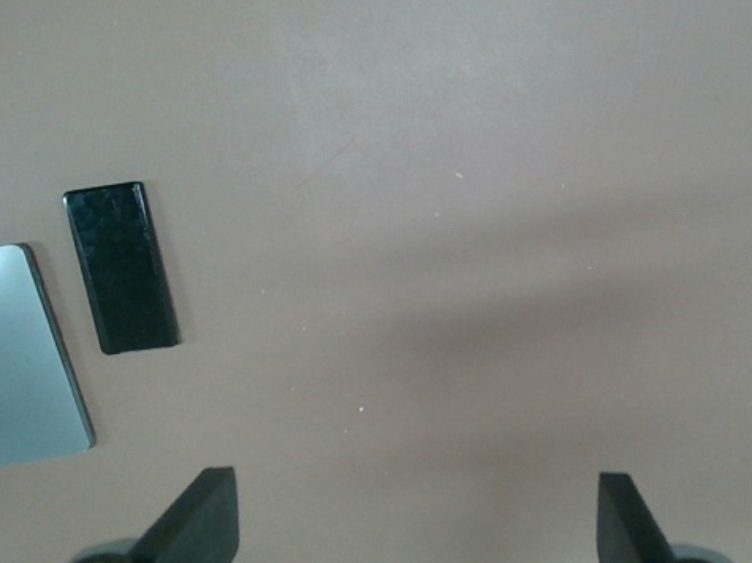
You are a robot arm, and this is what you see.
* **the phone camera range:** 0.569 meters
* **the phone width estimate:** 0.078 meters
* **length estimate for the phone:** 0.159 meters
